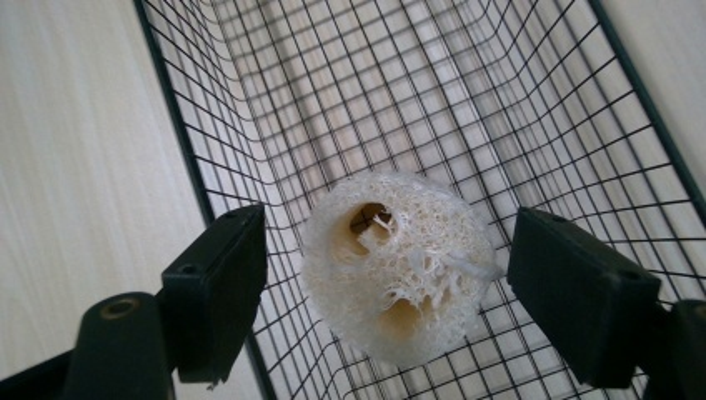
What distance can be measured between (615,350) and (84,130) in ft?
0.90

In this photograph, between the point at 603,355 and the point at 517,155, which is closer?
the point at 603,355

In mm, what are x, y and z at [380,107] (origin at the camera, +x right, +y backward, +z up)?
(16, -200, 51)

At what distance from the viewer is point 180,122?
0.13 meters

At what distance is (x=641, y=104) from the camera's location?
0.381 ft

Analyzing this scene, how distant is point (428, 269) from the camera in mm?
126

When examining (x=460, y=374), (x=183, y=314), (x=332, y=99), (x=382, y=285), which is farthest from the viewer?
(x=332, y=99)

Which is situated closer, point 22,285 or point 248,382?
point 248,382

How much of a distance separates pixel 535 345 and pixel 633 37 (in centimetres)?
16.6

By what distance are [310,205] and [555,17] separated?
0.17 meters

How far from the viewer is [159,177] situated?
0.701ft

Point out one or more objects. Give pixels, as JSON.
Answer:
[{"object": "cream round loofah sponge", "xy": [395, 269]}]

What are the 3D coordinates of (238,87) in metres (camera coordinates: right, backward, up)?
(-0.067, -0.213, 0.066)

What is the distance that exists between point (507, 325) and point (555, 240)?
0.12 m

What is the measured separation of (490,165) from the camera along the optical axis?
0.623 feet

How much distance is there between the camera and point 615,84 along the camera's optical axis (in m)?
0.18

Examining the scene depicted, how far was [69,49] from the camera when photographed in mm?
231

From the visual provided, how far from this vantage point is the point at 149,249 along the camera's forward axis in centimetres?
21.0
